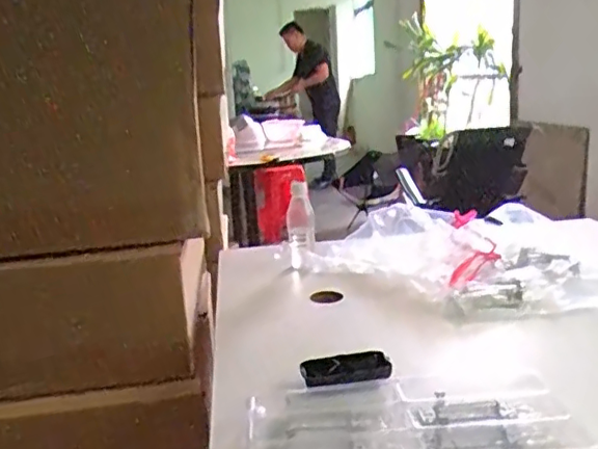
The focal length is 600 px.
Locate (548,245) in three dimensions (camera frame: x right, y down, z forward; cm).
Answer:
(48.0, 4.1, 116.0)

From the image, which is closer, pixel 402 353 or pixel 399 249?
pixel 402 353

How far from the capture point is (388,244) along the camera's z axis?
122.3 cm

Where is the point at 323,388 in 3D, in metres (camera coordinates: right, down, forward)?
(0.028, 0.190, 0.700)

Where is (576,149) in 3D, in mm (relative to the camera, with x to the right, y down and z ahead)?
(1156, -313, 2510)

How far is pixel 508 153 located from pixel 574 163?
28.3cm

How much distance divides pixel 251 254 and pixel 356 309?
345mm

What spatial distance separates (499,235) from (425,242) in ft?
0.486

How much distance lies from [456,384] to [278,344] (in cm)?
34.4

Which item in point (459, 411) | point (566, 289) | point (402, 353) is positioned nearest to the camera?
point (459, 411)

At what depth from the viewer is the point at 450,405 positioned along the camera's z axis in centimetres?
66.2

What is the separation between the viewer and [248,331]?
40.01 inches

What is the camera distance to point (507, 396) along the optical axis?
26.67 inches

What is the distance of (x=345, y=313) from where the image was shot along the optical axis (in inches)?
39.51

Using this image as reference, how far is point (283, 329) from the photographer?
3.279 ft

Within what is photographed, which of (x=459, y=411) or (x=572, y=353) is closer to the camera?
(x=459, y=411)

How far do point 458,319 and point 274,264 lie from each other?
40.1 centimetres

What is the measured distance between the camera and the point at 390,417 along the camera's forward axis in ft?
2.172

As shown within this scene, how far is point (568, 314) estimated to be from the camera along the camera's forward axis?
0.911 meters

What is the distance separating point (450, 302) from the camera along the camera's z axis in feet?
3.207

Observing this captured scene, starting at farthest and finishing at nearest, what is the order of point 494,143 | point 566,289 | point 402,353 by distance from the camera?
point 494,143 → point 566,289 → point 402,353

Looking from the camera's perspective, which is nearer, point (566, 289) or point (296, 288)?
point (566, 289)

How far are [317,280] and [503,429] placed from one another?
0.545m
